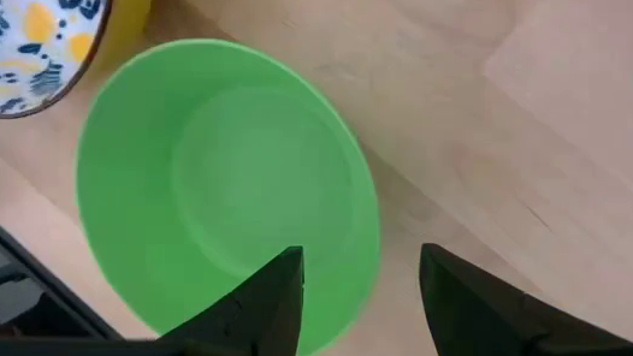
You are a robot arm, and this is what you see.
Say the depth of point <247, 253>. 180 millimeters
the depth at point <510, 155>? 135 millimeters
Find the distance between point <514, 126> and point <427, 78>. 34 millimeters
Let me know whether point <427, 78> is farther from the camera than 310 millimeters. nope
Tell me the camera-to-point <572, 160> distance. 129 millimeters
